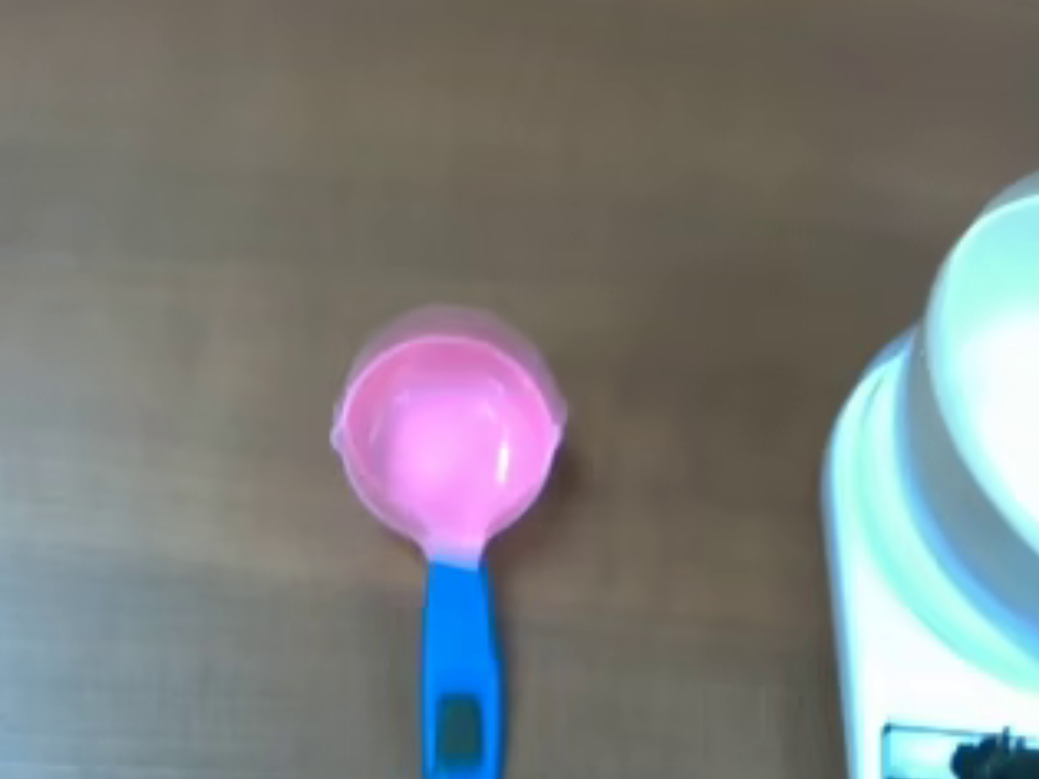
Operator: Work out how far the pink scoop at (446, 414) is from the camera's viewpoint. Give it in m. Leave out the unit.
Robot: 0.398
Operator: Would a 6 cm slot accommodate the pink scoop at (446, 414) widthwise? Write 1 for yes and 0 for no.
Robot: 0
